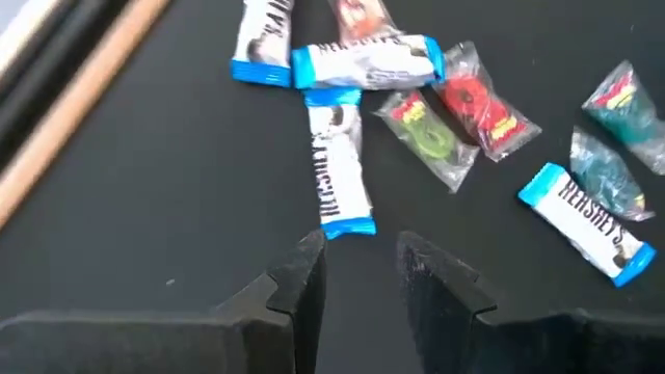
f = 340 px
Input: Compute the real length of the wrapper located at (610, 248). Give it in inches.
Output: 3.8 in
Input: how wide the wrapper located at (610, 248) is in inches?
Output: 1.2 in
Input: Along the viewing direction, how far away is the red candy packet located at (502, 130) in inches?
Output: 8.7 in
